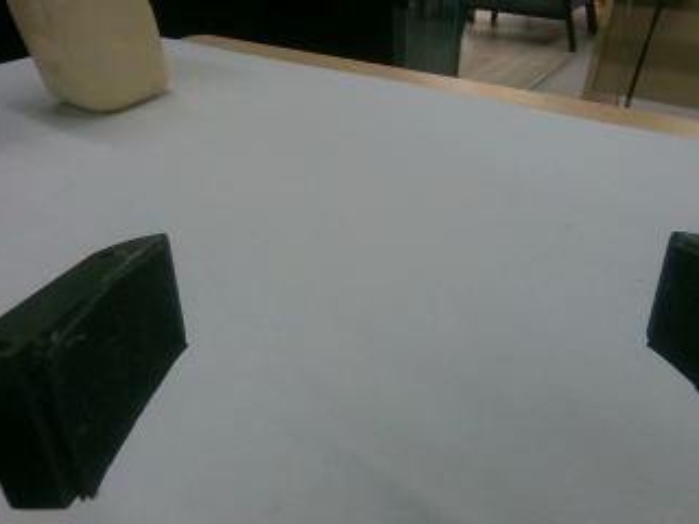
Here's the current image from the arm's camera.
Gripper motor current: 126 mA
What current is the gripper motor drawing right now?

The gripper motor is drawing 126 mA.

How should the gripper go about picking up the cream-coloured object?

Move over to it first, then close the jaws gently around its sides, since its top is out of view and it may be open or hold something.

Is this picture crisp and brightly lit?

No, it's rather dim and a bit soft and grainy.

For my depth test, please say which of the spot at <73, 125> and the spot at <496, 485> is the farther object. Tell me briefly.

The spot at <73, 125> is deeper.

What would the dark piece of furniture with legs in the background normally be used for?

It looks like a chair or similar seat, which is normally used for sitting on.

